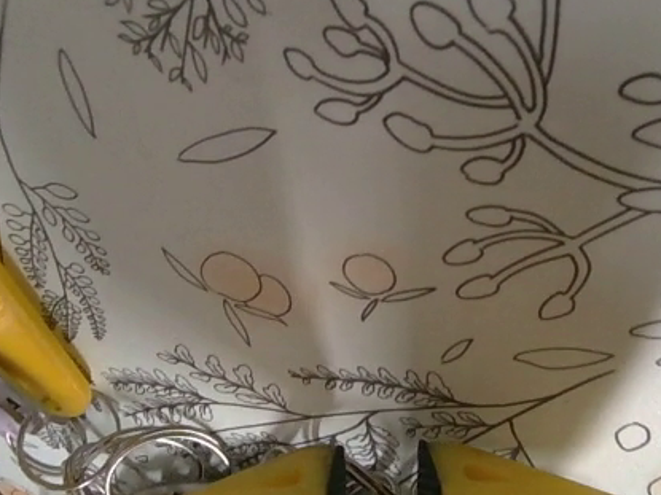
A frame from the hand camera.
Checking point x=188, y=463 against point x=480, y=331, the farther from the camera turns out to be point x=188, y=463.
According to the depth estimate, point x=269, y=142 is 6.8 centimeters from the camera.
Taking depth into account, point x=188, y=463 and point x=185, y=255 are 6.0 centimeters apart.
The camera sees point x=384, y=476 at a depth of 10.8 centimeters.
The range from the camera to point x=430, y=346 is 8.2 centimeters.
